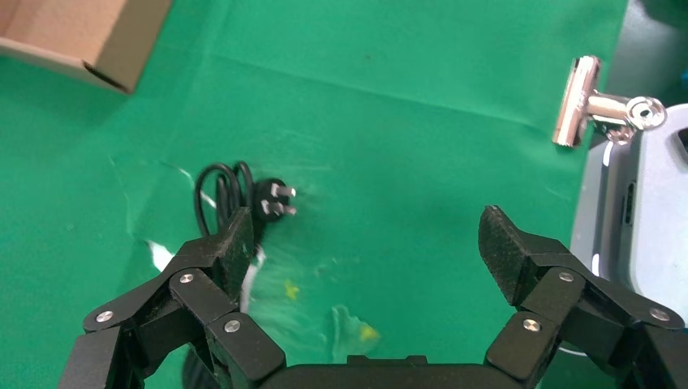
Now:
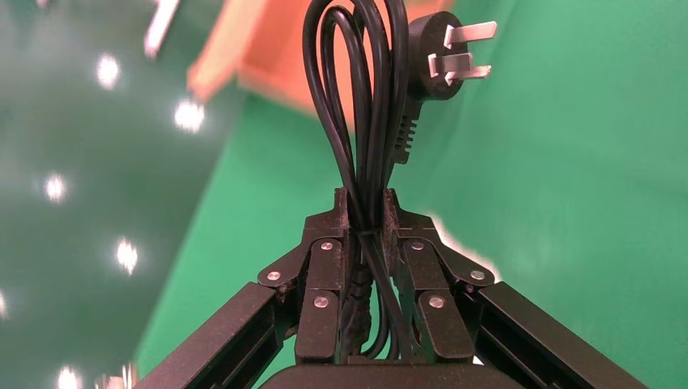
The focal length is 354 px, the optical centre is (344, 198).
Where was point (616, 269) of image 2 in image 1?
[357, 178]
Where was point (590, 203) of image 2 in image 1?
[330, 118]
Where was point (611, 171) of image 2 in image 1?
[346, 86]
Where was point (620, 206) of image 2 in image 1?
[355, 117]
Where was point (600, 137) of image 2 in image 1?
[334, 56]
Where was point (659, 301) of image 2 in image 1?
[394, 202]
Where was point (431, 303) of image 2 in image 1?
on the gripper
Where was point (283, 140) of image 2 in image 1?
[27, 92]
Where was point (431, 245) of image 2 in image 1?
on the gripper
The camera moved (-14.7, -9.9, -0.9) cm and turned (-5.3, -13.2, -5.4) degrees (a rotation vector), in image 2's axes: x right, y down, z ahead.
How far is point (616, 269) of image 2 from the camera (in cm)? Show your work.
In image 1: (357, 178)
Lens distortion: small
Corrected for the turn = (357, 178) rotated by (5.3, 13.2, 5.4) degrees = (445, 149)
Shift in x = 445 - 616 = -171 px
Pixels from centre = 445 - 344 = 101 px
Depth = (focal length * move right - pixels from centre * move ahead) / shift = (354 * (-14.7) - 101 * (-0.9)) / (-171) = (-5203.8 - (-90.9)) / (-171) = -5112.9 / (-171) = 29.9 cm
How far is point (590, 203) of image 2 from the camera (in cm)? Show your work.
In image 1: (330, 118)
Lens distortion: small
Corrected for the turn = (330, 118) rotated by (5.3, 13.2, 5.4) degrees = (423, 84)
Shift in x = 423 - 590 = -167 px
Pixels from centre = 423 - 344 = 79 px
Depth = (focal length * move right - pixels from centre * move ahead) / shift = (354 * (-14.7) - 79 * (-0.9)) / (-167) = (-5203.8 - (-71.1)) / (-167) = -5132.7 / (-167) = 30.7 cm
